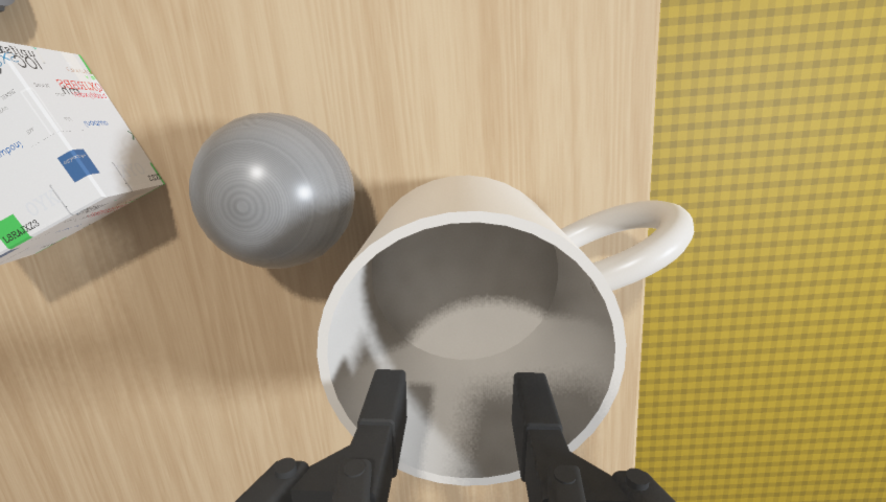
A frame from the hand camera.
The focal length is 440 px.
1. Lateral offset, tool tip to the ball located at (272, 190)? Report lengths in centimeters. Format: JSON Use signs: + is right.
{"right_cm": -6}
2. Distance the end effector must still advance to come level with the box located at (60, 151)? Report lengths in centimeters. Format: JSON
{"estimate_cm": 3}
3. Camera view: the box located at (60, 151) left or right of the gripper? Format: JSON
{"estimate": "left"}
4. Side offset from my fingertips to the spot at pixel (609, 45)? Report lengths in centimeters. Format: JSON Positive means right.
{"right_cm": 6}
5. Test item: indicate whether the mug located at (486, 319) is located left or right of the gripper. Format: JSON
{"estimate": "right"}
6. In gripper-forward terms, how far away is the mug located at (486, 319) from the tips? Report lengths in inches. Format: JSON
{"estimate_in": 3}
